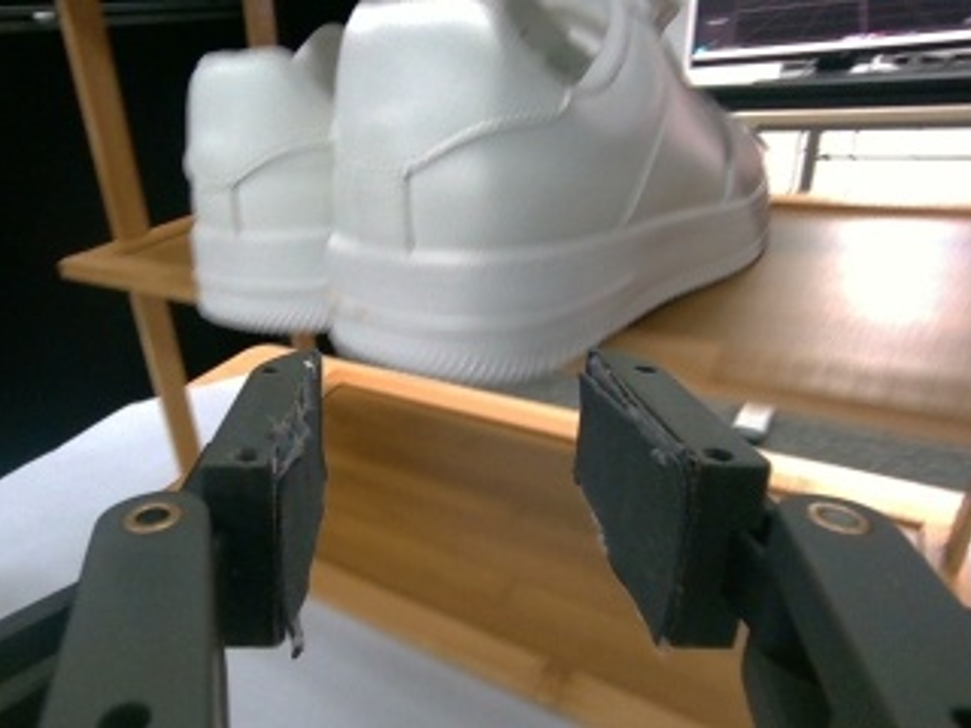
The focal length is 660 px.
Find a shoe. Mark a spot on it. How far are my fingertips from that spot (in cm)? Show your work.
Where the fingertips would meet: pixel (448, 401), depth ≈ 11.2 cm
Shoe: pixel (262, 89), depth ≈ 21.7 cm
Ahead = object depth − fingertip depth = 21.7 − 11.2 = 10.5 cm
Right of the fingertips ≈ -5.3 cm
Down from the fingertips ≈ -9.7 cm
Straight-line distance = √(ahead² + right² + down²) = √(10.5² + (-5.3)² + (-9.7)²) = 15.2 cm
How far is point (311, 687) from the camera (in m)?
0.332
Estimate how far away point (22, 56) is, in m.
1.041
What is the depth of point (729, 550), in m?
0.073
